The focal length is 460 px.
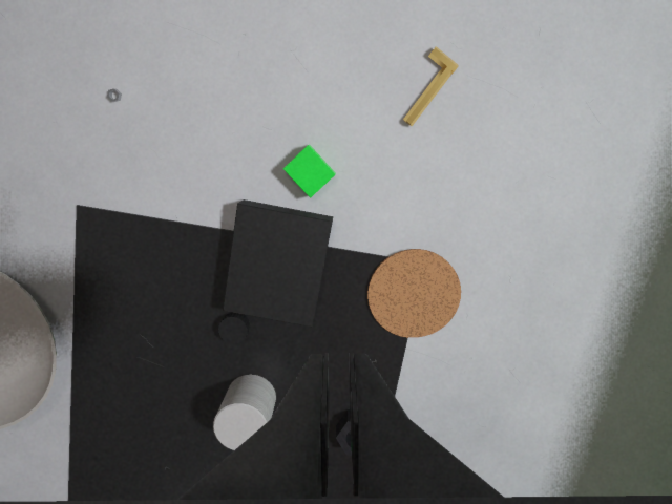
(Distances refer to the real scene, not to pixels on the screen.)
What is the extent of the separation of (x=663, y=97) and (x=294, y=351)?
399mm

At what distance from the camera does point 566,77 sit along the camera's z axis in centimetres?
38.8

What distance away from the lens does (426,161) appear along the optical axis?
406 millimetres

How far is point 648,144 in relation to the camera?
40.0 cm

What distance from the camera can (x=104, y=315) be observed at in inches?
17.50

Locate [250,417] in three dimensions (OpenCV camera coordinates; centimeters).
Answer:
(-7.6, 14.8, 40.8)

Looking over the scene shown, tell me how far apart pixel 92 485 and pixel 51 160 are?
345mm

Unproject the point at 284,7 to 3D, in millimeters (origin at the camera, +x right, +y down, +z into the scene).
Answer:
(-43, -202, 378)

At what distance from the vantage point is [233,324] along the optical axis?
0.430 meters

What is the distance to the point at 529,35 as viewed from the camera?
380 mm

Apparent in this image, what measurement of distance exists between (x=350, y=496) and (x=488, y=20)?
48.1 cm

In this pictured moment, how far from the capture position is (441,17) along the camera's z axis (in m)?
0.378

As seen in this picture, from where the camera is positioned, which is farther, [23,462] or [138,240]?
[23,462]

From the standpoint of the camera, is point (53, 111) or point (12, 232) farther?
point (12, 232)

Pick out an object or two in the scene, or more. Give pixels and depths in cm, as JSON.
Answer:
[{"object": "coaster", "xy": [414, 293], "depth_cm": 43.0}, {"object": "block", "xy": [310, 170], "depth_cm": 38.9}, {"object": "cylinder", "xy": [244, 410], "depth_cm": 40.6}, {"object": "hex key", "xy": [434, 86], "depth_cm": 38.3}, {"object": "box", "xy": [276, 263], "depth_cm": 40.2}, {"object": "nut", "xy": [110, 95], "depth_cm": 39.5}]

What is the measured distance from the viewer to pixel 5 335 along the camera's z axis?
17.60 inches

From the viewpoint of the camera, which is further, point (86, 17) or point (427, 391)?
point (427, 391)

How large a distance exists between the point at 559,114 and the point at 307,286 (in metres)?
0.265
